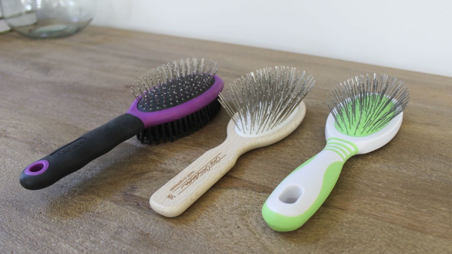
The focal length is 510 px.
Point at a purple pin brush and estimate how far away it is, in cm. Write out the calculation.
Pixel: (146, 118)
Edge pixels: (21, 184), (217, 76)
Span in pixels = sqrt((217 - 21)**2 + (184 - 76)**2) = 224 px
Real span ~ 22.2 cm
Depth = focal length * real span / span in pixels = 510 * 22.2 / 224 = 50.5 cm
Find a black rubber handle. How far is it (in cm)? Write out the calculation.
Pixel: (79, 152)
Edge pixels: (21, 184), (139, 118)
Span in pixels = sqrt((139 - 21)**2 + (184 - 118)**2) = 135 px
Real span ~ 11.5 cm
Depth = focal length * real span / span in pixels = 510 * 11.5 / 135 = 43.4 cm
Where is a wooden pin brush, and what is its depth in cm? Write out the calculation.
Pixel: (246, 132)
Edge pixels: (160, 213), (300, 73)
Span in pixels = sqrt((300 - 160)**2 + (213 - 73)**2) = 198 px
Real span ~ 19.3 cm
Depth = focal length * real span / span in pixels = 510 * 19.3 / 198 = 49.7 cm
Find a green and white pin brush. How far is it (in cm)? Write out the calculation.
Pixel: (345, 140)
Edge pixels: (271, 226), (395, 78)
Span in pixels = sqrt((395 - 271)**2 + (226 - 78)**2) = 193 px
Real span ~ 18.1 cm
Depth = focal length * real span / span in pixels = 510 * 18.1 / 193 = 47.8 cm
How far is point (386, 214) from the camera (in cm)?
41.6
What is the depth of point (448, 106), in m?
0.559
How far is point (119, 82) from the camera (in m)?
0.635
